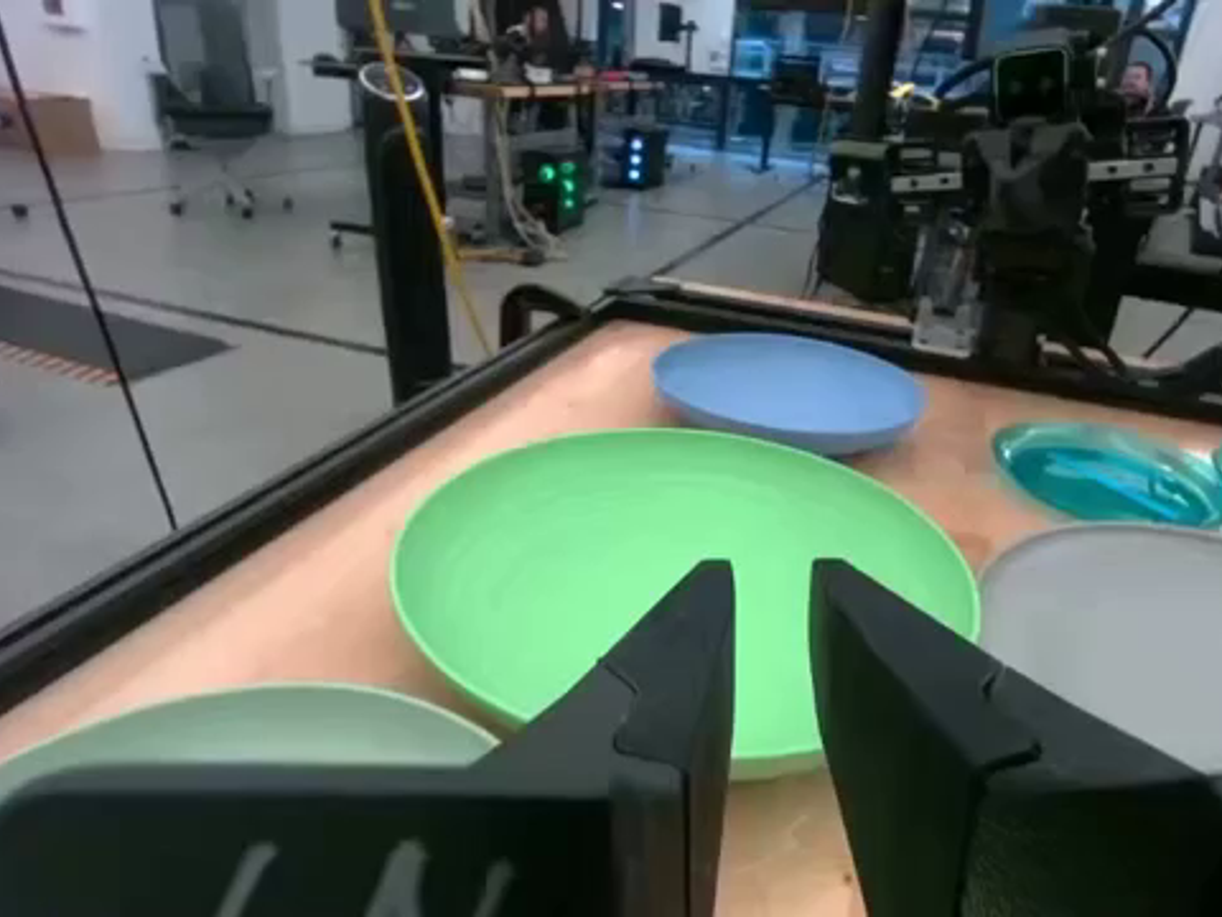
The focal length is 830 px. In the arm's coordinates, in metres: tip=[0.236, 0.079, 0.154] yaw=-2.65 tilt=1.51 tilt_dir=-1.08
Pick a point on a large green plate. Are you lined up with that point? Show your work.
Large green plate: pixel (563, 533)
Where the gripper would land if lowered straight down: below the picture
Error right in the picture ≈ -0.066 m
Error up in the picture ≈ 0.266 m
Picture right, in the arm's axes = (cos(yaw), sin(yaw)) = (cos(-2.65), sin(-2.65)) = (-0.882, -0.472)
Picture up, in the arm's axes = (-sin(yaw), cos(yaw)) = (0.472, -0.882)
Move = error right * picture right + error up * picture up = -0.066 * (-0.882, -0.472) + 0.266 * (0.472, -0.882) = (0.184, -0.203) m
Goal = tip + move = (0.236, 0.079) + (0.184, -0.203) = (0.420, -0.124) m
Distance to move = sqrt(0.184^2 + (-0.203)^2) = 0.274 m
Lined up (within 0.02 m)? 0.274 >= 0.02, so no
